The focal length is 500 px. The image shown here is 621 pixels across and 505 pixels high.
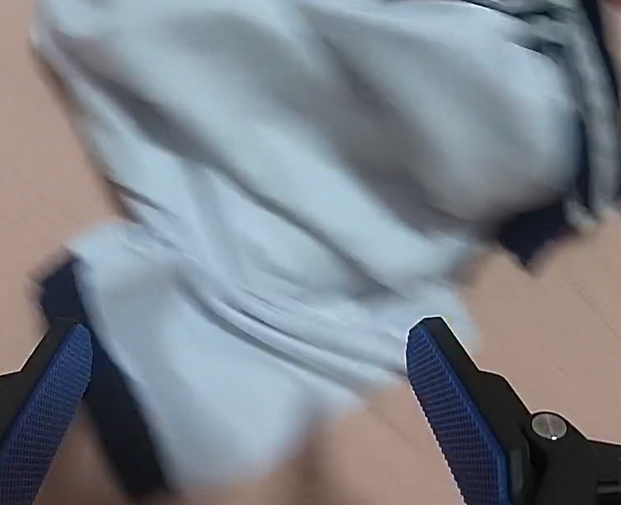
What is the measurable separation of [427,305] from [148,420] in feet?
0.408

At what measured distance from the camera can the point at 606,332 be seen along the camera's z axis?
27.9 cm

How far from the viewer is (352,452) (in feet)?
0.613

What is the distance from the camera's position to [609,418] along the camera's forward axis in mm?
253

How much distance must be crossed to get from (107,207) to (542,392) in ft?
0.741

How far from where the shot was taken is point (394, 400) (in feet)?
0.664

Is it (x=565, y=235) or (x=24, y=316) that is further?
(x=565, y=235)

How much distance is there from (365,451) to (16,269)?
5.81 inches

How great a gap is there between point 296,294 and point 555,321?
6.36 inches

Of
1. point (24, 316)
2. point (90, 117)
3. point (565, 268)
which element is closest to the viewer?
point (24, 316)

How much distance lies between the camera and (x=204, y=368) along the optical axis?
0.171 meters

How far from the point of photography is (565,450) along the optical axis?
78 millimetres

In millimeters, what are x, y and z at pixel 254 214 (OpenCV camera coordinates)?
(-21, -15, 192)

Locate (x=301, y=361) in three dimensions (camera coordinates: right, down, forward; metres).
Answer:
(-0.003, 0.040, 0.185)

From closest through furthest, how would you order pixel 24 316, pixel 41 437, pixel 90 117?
pixel 41 437 → pixel 24 316 → pixel 90 117

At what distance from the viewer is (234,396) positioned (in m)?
0.172

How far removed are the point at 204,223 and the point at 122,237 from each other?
1.21 inches

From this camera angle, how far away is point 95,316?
0.157 meters

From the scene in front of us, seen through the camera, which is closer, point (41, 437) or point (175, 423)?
point (41, 437)

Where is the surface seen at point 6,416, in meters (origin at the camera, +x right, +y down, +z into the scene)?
(-0.052, 0.031, 0.075)

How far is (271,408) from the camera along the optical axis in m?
0.176

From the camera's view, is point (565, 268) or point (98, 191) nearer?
point (98, 191)

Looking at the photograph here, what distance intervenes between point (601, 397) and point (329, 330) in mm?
188
